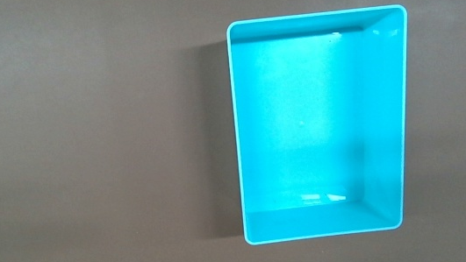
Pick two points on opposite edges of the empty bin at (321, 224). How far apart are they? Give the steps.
Physical span ~ 25.2 cm
Edges: (235, 132), (405, 118)
Span in the image = sqrt((405 - 235)**2 + (132 - 118)**2) = 171 px
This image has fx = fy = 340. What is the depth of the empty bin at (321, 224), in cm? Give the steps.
Depth = focal length * physical span / span in the image = 340 * 25.2 / 171 = 50.1 cm
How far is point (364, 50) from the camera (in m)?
0.552
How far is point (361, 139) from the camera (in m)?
0.586
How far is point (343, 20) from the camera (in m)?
0.492
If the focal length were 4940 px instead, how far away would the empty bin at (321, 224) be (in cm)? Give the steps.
Depth = focal length * physical span / span in the image = 4940 * 25.2 / 171 = 728.0 cm
